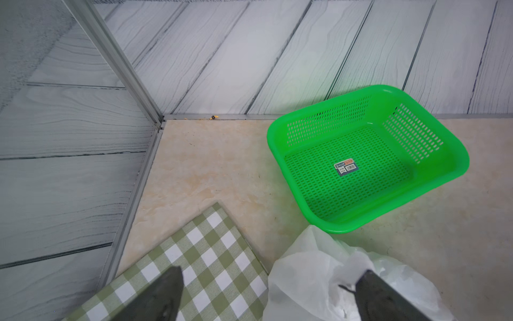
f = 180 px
Along the approach direction, how far must the gripper still advance to reach the small rectangular sticker seen at [346, 166]?
A. 33.8 cm
B. 106.9 cm
C. 60.1 cm
D. 190.0 cm
A. 33.8 cm
Would the gripper have to move left or right to meet the small rectangular sticker seen at [346, 166]?
A. right
B. left
A. right
